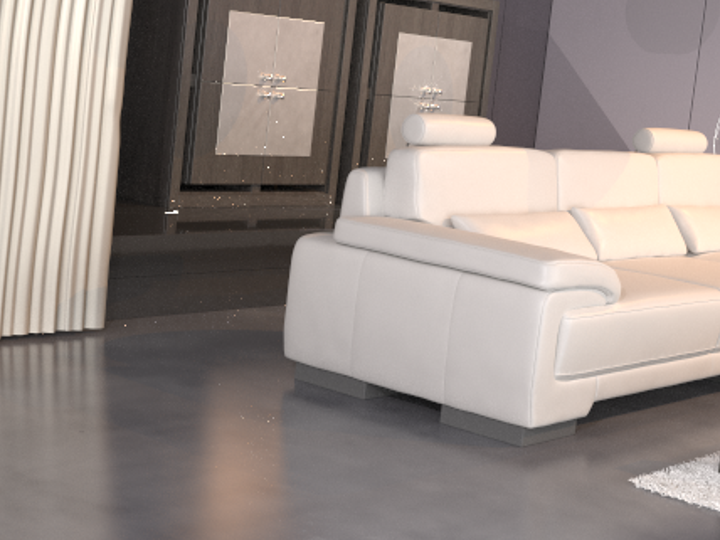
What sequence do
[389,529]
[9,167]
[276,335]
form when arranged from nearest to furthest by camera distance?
[389,529]
[9,167]
[276,335]

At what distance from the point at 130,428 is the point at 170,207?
8.02ft

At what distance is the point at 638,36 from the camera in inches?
335

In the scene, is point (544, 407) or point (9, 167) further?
point (9, 167)

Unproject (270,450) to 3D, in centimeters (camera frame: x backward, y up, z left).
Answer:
(-382, -46, 23)

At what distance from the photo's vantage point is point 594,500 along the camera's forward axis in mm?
3702

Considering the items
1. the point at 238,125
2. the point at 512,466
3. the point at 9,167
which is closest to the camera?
the point at 512,466

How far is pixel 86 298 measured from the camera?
196 inches

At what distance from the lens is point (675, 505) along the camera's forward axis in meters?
3.74

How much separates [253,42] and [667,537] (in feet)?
11.6

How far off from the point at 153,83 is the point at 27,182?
1645mm

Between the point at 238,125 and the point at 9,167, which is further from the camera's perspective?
the point at 238,125

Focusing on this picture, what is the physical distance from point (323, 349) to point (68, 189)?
1.01 m

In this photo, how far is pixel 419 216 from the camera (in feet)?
15.2

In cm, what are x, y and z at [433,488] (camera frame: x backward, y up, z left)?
(-365, -53, -18)

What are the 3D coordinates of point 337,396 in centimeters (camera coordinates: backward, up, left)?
(-450, -38, 7)

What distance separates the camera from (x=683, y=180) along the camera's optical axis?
5.95 metres

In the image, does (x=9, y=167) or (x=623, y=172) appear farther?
(x=623, y=172)

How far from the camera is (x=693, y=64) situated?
831 centimetres

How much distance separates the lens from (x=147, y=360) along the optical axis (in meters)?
4.68

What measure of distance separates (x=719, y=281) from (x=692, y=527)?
1589 mm

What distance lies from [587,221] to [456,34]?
252 cm

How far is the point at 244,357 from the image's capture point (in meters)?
4.89
